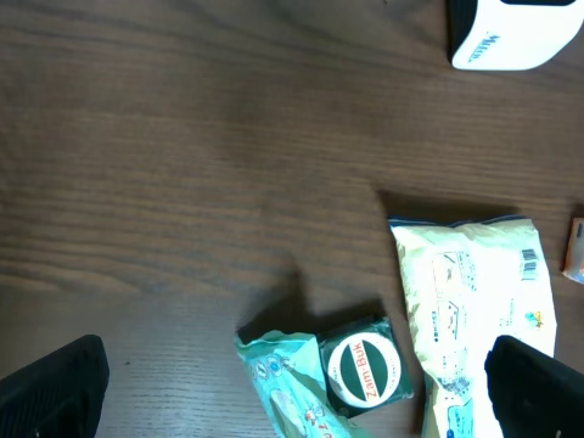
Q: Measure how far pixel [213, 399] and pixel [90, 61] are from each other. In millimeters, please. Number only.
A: 286
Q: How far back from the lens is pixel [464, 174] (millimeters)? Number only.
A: 341
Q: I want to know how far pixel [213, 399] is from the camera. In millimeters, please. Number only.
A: 305
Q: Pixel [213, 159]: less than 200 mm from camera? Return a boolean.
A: False
